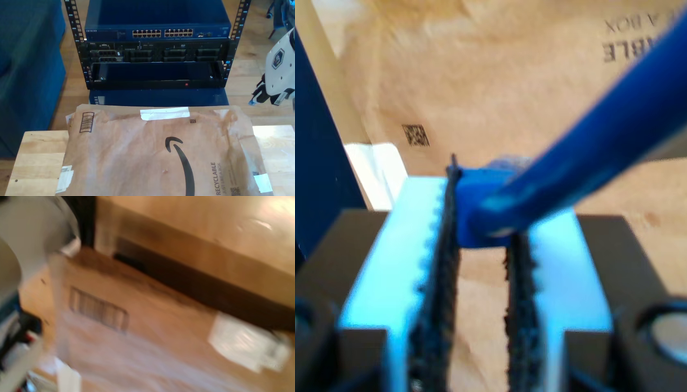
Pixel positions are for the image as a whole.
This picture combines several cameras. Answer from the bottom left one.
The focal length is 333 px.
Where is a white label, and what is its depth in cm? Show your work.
Location: (244, 343)
Opposite edges: (211, 332), (286, 360)
Apparent size = sqrt((286 - 211)^2 + (360 - 332)^2) = 80 px
Real size: about 8.5 cm
Distance from the camera = focal length * real size / apparent size = 333 * 8.5 / 80 = 35.4 cm
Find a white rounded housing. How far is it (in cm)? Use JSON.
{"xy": [17, 242], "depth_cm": 38.5}
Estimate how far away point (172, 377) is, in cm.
43.4
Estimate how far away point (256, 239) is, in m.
0.39
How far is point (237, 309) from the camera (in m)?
0.45
